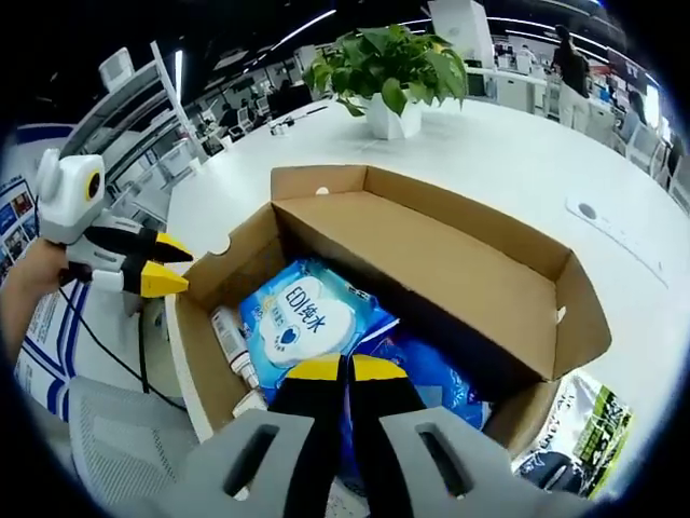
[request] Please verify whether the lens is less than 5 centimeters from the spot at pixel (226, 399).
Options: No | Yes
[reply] No
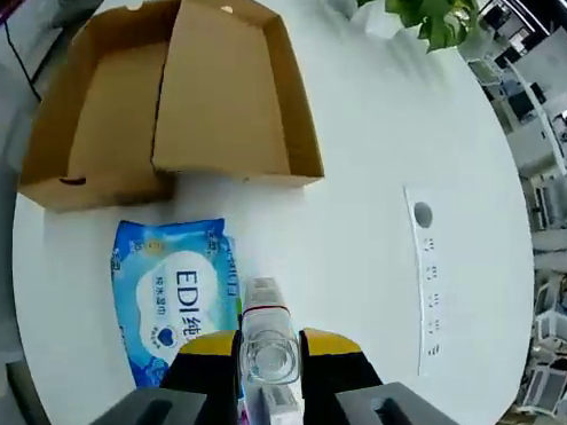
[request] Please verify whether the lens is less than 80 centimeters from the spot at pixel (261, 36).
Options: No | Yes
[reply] Yes
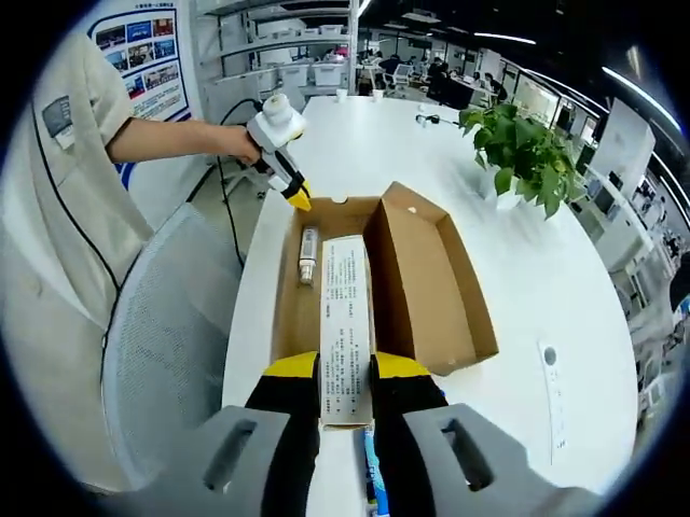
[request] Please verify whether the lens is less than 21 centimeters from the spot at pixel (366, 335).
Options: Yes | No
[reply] Yes
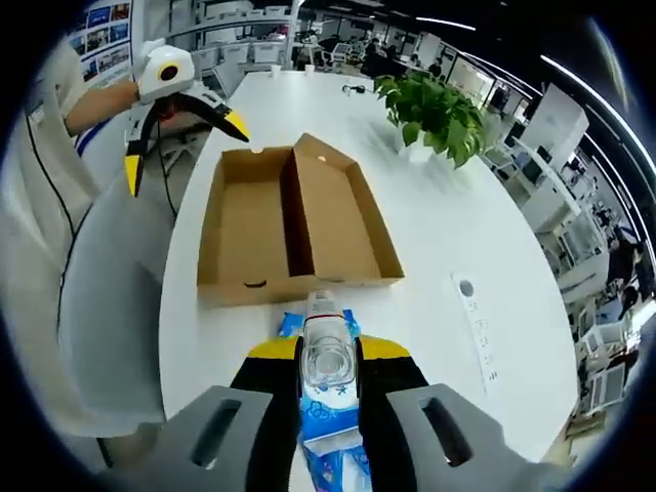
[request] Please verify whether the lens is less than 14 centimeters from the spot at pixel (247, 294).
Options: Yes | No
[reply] No
